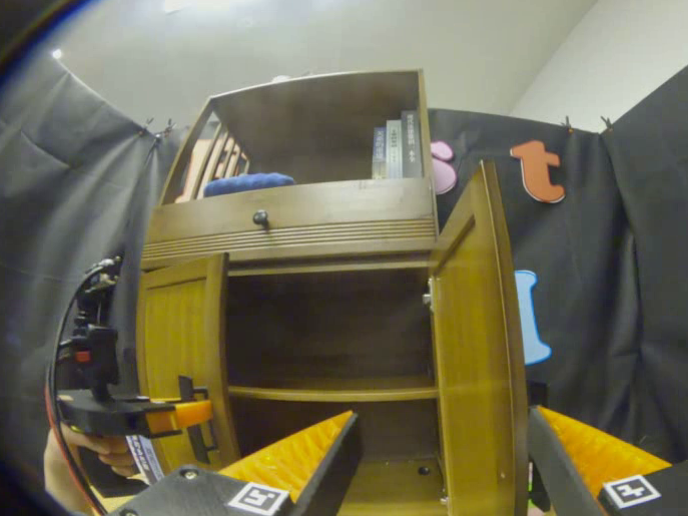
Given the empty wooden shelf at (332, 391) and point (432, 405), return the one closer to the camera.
The empty wooden shelf at (332, 391).
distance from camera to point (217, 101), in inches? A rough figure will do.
31 in.
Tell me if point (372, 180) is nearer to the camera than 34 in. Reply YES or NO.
YES.
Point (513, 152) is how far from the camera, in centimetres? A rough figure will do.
97 cm.
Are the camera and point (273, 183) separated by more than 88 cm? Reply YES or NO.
NO.
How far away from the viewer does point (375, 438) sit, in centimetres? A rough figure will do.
71 cm.
